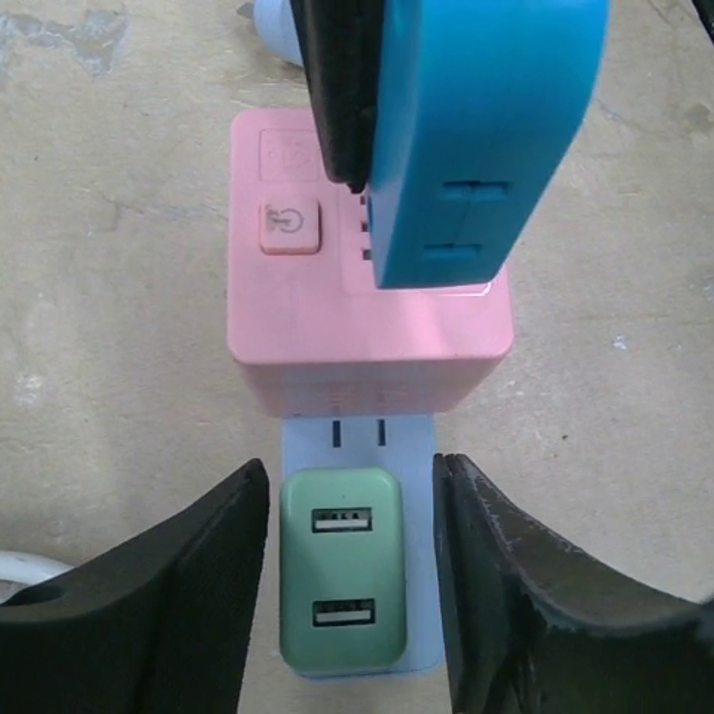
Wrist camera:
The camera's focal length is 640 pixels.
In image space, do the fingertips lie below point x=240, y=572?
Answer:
Nope
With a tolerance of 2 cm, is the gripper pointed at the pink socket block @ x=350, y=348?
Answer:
Nope
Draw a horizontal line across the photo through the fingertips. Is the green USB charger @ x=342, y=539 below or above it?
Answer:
Below
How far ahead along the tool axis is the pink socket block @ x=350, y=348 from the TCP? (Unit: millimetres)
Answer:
6
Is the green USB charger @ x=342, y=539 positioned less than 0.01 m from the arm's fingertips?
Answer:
Nope
